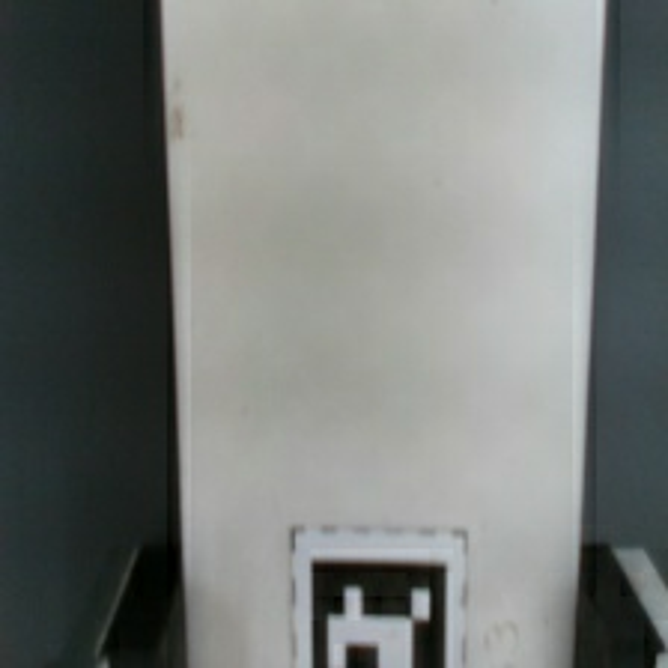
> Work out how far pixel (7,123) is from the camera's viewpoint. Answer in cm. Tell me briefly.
15.0 centimeters, roughly.
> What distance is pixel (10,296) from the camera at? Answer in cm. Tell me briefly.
15.5 centimeters.
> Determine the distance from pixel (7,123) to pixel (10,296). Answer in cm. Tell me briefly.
Around 3.1 centimeters.
